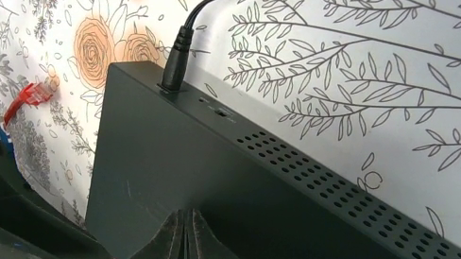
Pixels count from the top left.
Right now, the red plug at pixel (34,94) is 153mm from the gripper tips.
With respect to the gripper tips, the lateral displacement of the black plug at pixel (177,61) is 4mm left.
Moving straight along its axis, the tool tip reaches the level of the black plug at pixel (177,61) after 49mm.
